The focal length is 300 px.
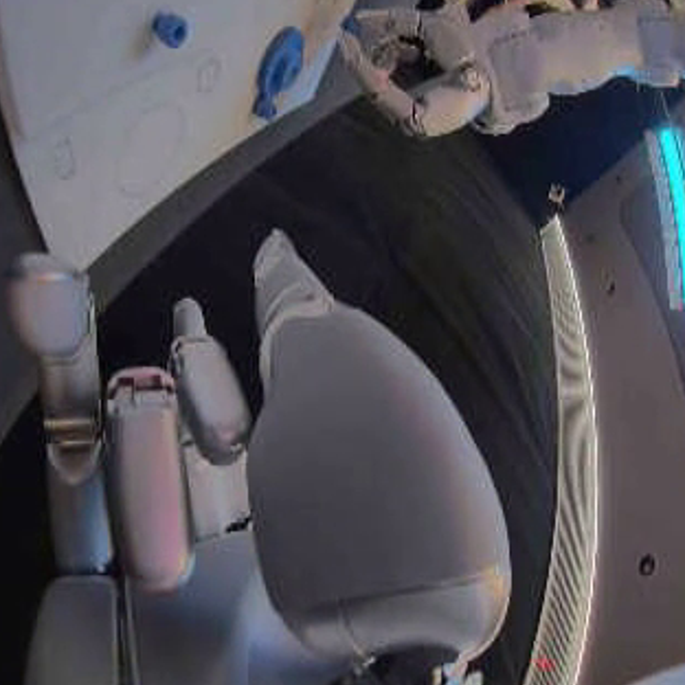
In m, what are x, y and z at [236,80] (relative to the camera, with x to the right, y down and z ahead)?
(-0.080, -0.179, 0.201)

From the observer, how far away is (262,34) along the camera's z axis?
0.614 ft

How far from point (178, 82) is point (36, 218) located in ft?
0.376

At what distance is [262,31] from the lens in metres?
0.185

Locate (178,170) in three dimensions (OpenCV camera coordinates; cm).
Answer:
(-13.4, -12.2, 21.0)

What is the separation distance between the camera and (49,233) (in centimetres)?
11.0

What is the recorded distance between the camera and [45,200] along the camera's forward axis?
0.315 ft

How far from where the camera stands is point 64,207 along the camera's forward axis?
113 mm

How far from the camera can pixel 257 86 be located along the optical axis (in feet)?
0.776

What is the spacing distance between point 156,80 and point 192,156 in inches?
3.72

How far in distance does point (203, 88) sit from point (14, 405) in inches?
10.26

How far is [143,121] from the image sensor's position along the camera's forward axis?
0.455 feet

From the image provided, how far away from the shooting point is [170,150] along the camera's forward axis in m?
0.184

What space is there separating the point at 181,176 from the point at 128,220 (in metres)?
0.061

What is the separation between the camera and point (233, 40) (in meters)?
0.165

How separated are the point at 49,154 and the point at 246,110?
0.207 m

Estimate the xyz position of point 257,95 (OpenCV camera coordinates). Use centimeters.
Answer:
(-7.4, -20.0, 24.9)
